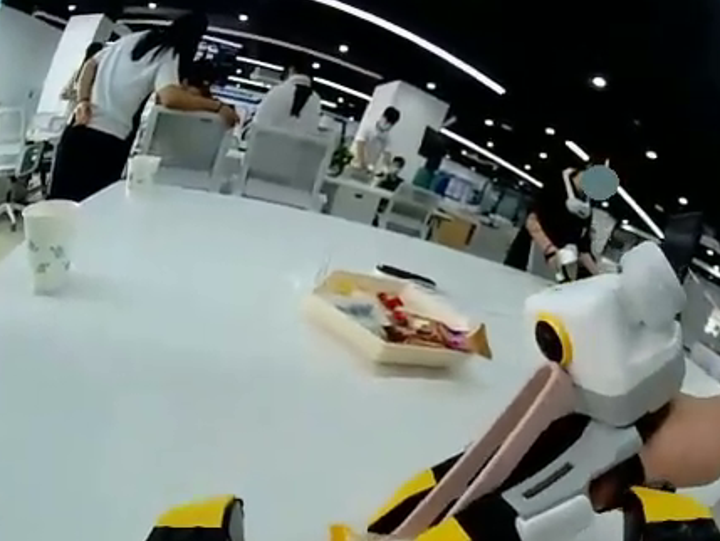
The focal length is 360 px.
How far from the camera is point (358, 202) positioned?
2.950 metres

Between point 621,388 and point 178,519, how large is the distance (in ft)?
0.543

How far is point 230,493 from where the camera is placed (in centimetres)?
16.5

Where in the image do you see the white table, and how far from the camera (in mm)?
(170, 404), 215 mm

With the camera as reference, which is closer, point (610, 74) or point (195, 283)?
point (195, 283)

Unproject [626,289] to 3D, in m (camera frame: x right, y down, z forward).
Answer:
(0.114, 0.004, 0.123)

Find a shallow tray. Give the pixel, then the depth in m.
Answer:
(361, 331), 0.350 m

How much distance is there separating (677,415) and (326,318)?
334 mm

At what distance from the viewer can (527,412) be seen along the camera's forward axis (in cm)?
14.7

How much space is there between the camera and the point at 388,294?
1.693 feet

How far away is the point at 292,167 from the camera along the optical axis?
5.996 feet

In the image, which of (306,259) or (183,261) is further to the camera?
(306,259)

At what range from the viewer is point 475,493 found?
0.410 feet

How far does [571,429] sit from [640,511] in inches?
3.30

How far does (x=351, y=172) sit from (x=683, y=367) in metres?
3.512

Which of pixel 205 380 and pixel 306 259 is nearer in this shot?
pixel 205 380

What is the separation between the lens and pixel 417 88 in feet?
16.842

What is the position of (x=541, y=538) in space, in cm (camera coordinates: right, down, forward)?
(6.6, 10.2, 9.4)

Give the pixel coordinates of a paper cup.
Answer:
[51, 244]

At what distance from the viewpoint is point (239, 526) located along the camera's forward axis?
0.283ft
